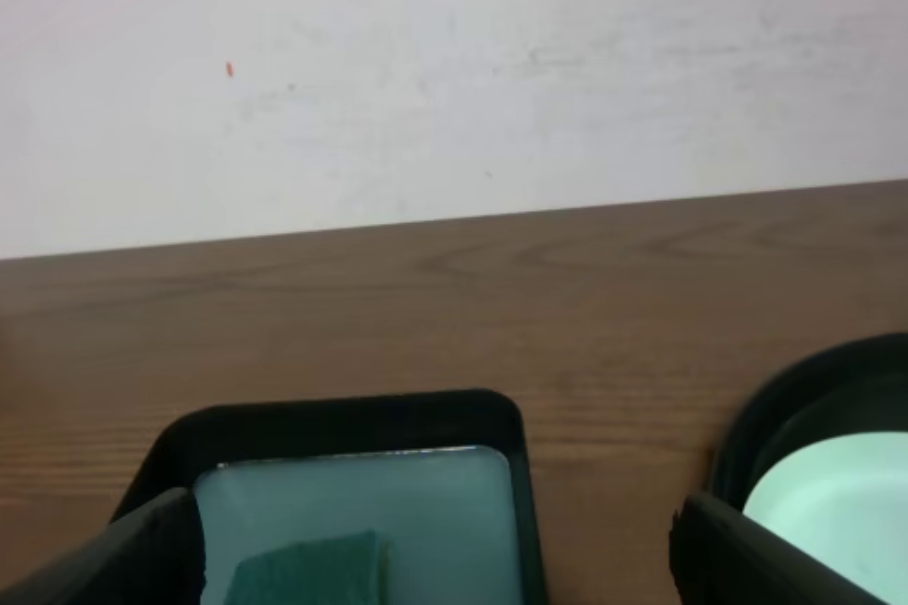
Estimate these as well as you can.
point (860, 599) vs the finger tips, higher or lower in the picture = Lower.
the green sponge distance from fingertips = 18cm.
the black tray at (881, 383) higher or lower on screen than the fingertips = Higher.
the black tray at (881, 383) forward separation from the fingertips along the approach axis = 22cm.
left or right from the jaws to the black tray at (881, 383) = Right.
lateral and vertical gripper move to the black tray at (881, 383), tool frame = Right by 25cm / down by 11cm.
